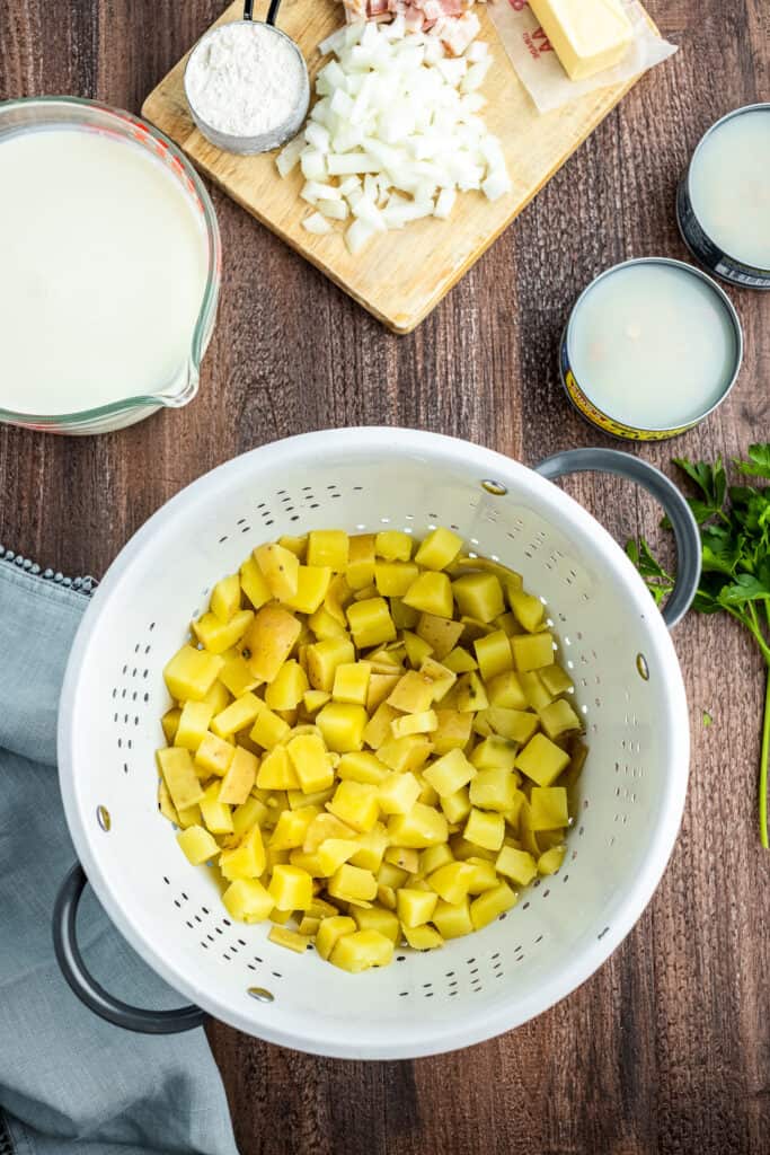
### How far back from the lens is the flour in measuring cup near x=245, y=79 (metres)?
Approx. 0.707 m.

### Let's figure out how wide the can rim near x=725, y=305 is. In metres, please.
Approx. 0.081 m.

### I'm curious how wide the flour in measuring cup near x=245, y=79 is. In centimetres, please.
Approx. 5.3 cm.

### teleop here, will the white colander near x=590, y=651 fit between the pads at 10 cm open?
No.

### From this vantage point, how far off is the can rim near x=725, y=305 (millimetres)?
Approx. 717 mm.

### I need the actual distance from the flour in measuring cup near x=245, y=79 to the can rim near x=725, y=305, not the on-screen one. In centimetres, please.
Approx. 23.9 cm.

